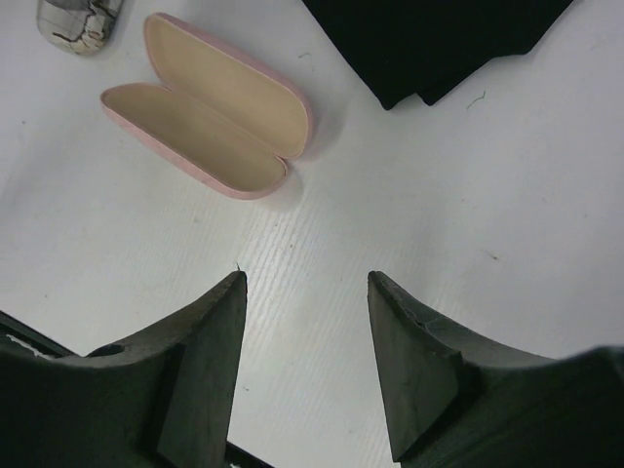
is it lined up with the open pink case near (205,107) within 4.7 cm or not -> No.
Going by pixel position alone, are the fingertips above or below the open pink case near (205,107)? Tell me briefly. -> In the shot, the fingertips are below the open pink case near (205,107).
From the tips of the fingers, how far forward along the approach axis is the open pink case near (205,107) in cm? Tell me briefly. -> 20.0 cm in the pointing direction.
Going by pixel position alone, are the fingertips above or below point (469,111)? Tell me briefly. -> The fingertips appear below point (469,111) in the image.
